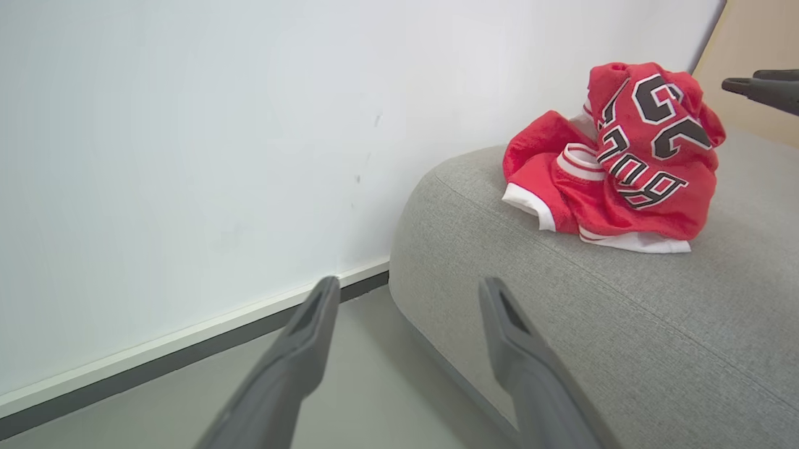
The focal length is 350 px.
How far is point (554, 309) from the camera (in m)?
0.342
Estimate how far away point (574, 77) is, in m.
0.771
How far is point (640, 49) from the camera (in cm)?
88.9
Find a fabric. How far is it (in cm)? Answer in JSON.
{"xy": [652, 136], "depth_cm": 30.9}
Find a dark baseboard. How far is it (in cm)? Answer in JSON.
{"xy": [118, 384], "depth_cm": 47.0}
